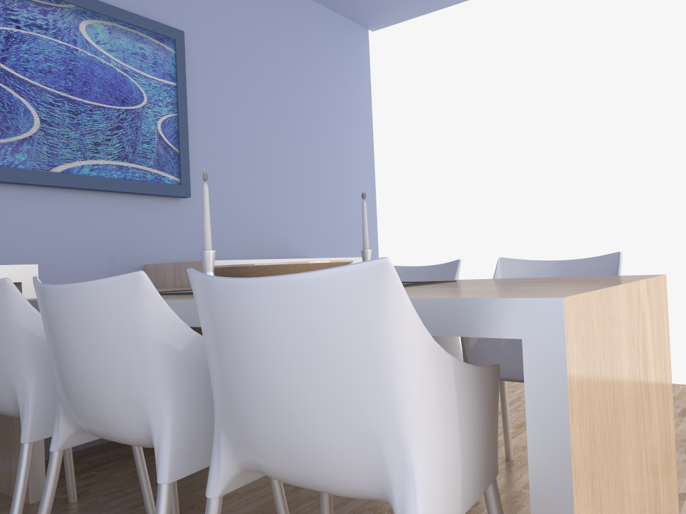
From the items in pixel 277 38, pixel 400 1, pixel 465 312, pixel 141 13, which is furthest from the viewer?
pixel 400 1

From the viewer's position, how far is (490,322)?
0.99 meters

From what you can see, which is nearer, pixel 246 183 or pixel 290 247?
pixel 246 183

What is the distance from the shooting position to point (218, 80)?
3490mm

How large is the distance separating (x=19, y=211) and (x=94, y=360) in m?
1.63

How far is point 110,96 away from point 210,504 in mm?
2301

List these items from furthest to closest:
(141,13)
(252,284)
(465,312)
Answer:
(141,13), (465,312), (252,284)

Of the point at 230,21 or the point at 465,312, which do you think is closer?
the point at 465,312

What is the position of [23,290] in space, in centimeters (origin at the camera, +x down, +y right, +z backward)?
(12, -113, -210)

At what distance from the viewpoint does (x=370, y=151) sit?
4.76 meters

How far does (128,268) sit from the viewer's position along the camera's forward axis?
295 cm

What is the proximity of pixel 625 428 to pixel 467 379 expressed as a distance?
46cm

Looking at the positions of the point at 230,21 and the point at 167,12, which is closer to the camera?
the point at 167,12

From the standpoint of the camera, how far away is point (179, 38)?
318 cm

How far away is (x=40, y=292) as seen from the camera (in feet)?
4.30

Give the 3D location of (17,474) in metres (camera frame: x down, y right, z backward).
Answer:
(0.55, -0.83, -1.51)

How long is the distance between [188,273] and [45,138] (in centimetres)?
189

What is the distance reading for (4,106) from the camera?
2448 mm

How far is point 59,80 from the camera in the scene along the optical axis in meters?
2.64

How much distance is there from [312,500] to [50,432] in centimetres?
87

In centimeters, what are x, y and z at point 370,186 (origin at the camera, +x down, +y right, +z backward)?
(-56, 22, -473)

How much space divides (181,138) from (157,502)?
2328mm

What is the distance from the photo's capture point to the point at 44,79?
2.59m
